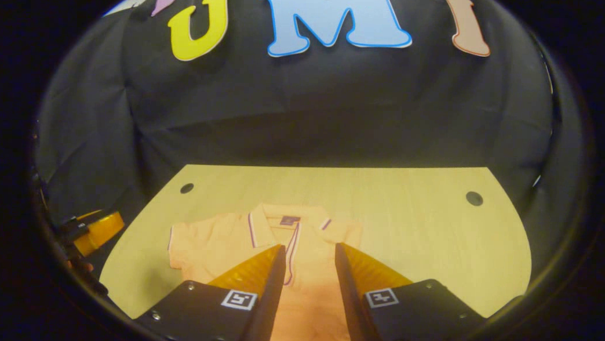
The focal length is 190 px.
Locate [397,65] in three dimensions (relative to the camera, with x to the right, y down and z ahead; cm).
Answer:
(22.4, -28.5, 33.3)

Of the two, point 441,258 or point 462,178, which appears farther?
point 462,178

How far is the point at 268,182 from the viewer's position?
0.524m

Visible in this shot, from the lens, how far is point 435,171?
1.497ft

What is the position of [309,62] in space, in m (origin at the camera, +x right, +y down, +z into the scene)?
(0.013, -0.290, 0.374)

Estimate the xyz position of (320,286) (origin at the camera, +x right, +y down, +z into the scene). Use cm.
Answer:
(2.5, 20.5, 23.5)

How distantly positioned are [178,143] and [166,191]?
262 millimetres

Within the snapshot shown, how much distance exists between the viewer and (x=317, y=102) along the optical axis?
1.442 feet

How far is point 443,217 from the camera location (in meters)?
0.312

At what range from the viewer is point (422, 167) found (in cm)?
49.9

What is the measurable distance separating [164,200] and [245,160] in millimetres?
331

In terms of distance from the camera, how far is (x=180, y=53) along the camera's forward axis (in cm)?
37.5

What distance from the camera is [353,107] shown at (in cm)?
43.0

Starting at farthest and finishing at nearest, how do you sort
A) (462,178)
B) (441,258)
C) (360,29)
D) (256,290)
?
(462,178) → (360,29) → (441,258) → (256,290)

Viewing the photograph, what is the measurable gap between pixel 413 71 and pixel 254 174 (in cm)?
56.3

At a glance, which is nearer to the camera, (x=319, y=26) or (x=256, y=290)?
(x=256, y=290)

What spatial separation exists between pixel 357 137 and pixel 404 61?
26.8 centimetres

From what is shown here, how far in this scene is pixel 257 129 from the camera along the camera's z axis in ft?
1.721

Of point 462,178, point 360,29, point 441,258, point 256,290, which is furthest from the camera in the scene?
point 462,178

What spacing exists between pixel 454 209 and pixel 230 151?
2.273 ft

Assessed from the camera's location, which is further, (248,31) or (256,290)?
(248,31)

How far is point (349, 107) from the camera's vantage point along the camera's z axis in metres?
0.432

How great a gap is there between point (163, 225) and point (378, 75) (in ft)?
2.323
